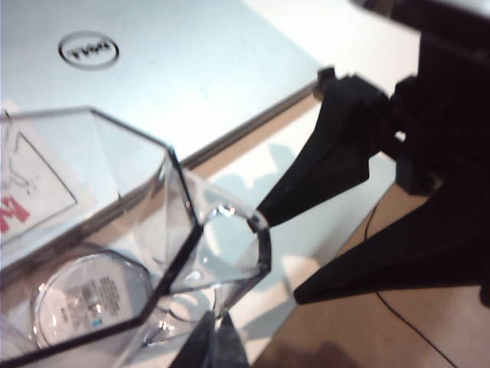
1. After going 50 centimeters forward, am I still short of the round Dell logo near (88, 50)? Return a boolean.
false
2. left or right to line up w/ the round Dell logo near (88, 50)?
left
